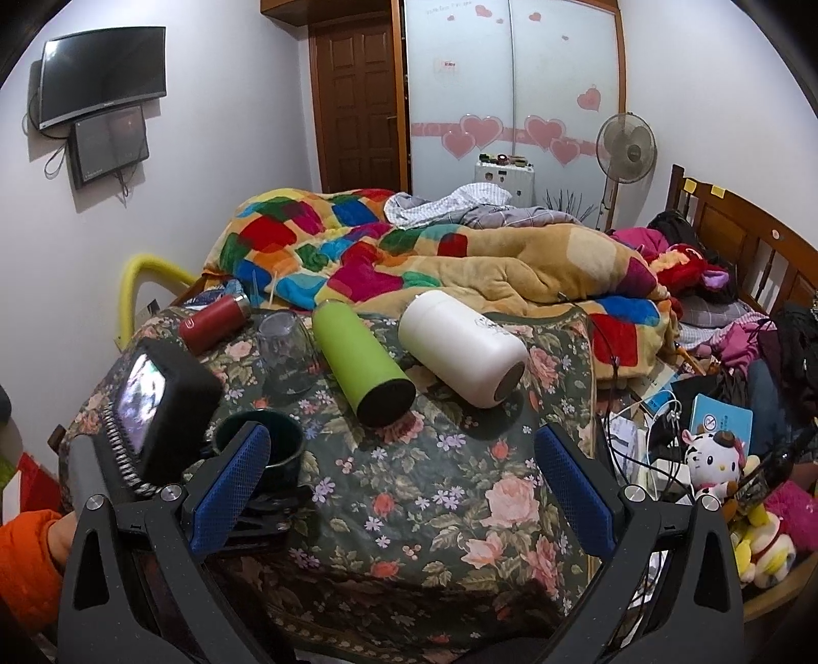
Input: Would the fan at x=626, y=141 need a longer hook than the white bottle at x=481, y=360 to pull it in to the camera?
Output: yes
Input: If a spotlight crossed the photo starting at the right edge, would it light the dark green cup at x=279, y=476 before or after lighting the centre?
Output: after
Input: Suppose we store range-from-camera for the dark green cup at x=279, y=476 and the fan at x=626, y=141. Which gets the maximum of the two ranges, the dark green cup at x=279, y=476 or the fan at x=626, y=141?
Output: the fan
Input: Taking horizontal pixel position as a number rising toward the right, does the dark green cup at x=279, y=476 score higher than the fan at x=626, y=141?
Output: no
